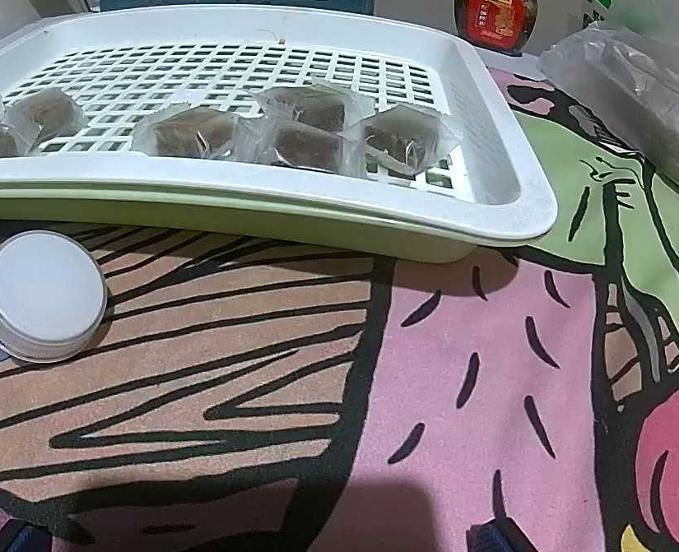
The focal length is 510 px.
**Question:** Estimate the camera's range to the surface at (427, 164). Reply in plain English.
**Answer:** From the lens, the surface at (427, 164) is about 0.203 metres away.

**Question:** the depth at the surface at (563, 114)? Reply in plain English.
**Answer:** The depth at the surface at (563, 114) is 0.335 metres.

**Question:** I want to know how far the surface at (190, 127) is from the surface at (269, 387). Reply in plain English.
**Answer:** Taking depth into account, the surface at (190, 127) and the surface at (269, 387) are 0.107 metres apart.

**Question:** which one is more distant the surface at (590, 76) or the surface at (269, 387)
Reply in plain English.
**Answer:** Comparing the surface at (590, 76) with the surface at (269, 387), the object at greater depth is the surface at (590, 76).

